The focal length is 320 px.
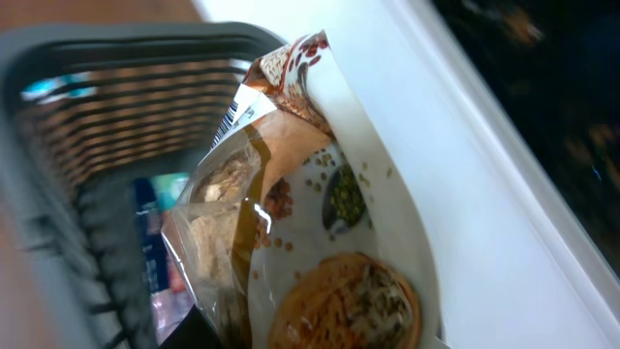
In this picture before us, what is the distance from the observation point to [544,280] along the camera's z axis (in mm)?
387

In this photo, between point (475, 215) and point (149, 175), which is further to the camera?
point (149, 175)

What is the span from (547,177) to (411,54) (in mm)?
224

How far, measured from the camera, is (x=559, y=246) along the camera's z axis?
36.6 cm

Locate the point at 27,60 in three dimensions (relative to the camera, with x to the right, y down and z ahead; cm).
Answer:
(-22.0, -8.8, 24.5)

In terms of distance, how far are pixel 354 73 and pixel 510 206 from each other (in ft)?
0.921

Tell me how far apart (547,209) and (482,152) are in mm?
96

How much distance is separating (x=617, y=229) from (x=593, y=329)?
12.4cm

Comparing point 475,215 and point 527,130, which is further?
point 475,215

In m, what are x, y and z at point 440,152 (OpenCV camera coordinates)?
(0.180, -0.028, 0.425)

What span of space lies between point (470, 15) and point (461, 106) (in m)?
0.122

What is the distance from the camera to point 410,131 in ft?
1.461

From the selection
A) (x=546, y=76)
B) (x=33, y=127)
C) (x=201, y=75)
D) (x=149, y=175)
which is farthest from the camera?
(x=149, y=175)

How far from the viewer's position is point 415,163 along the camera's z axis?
1.508 feet

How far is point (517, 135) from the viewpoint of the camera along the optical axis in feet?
1.241

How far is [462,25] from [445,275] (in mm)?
362

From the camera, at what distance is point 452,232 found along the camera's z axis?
1.492ft

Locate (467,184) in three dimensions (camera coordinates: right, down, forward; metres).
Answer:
(0.213, 0.015, 0.416)

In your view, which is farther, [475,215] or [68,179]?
[475,215]

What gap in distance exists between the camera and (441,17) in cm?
40.8

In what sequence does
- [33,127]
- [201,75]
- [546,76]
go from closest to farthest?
1. [33,127]
2. [201,75]
3. [546,76]

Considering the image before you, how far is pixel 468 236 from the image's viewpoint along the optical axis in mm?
440

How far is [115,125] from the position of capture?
359 mm
